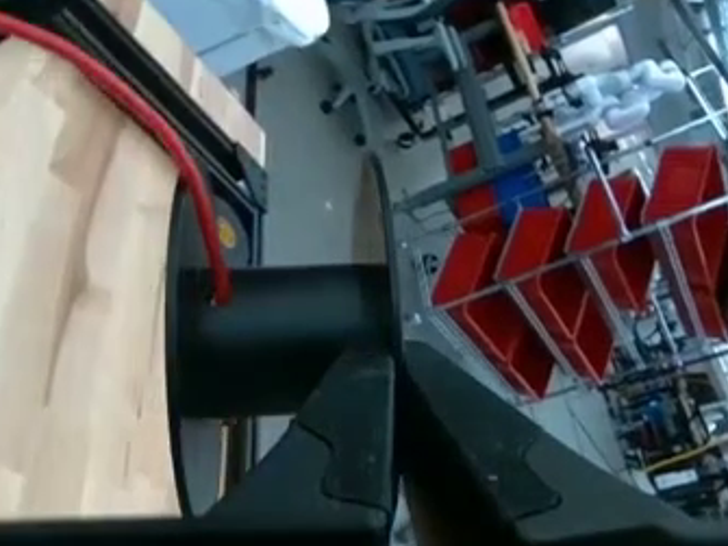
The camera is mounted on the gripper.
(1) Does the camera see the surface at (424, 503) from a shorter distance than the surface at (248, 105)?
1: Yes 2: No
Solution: 1
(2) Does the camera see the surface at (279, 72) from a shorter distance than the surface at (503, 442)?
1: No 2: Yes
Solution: 1
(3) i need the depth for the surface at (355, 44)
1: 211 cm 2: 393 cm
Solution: 2
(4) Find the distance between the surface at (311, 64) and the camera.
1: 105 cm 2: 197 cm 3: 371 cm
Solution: 3
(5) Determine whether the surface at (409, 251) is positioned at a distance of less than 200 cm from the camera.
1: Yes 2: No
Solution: 2
